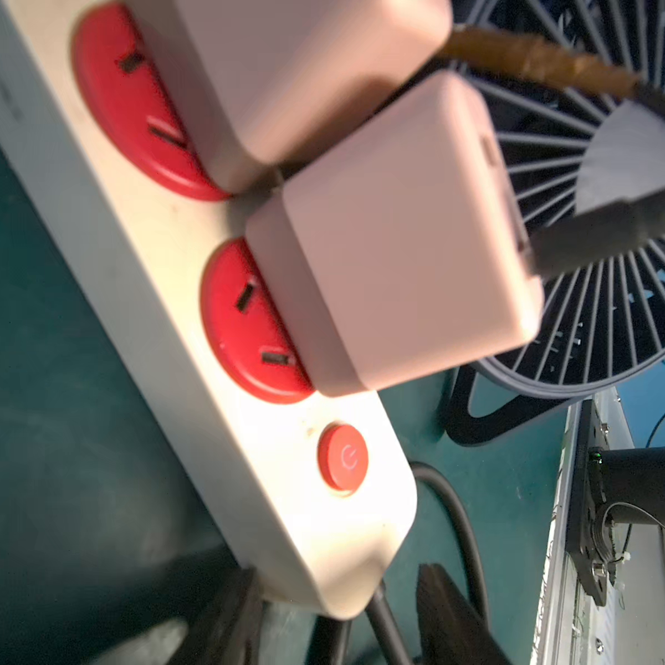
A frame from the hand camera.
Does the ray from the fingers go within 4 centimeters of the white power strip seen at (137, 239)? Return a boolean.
False
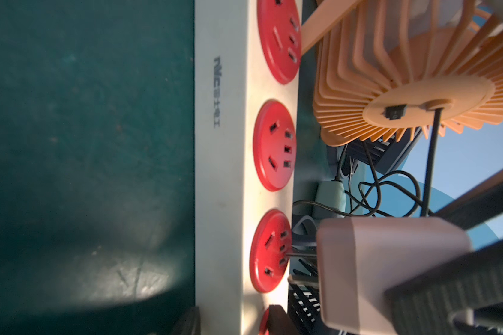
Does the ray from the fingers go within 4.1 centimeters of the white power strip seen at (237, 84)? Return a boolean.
False
